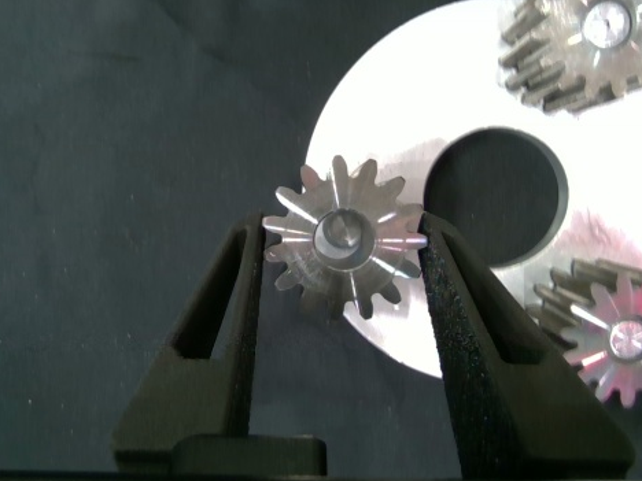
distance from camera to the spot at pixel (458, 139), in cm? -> 16.6 cm or so.
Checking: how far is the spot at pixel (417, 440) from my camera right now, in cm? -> I'd estimate 18.2 cm.
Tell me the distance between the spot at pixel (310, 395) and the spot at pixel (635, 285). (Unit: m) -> They're about 0.119 m apart.
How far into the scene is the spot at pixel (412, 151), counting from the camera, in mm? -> Close to 161 mm.
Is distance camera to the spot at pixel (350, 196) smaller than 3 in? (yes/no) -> no
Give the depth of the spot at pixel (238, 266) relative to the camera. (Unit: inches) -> Approximately 4.0 in.
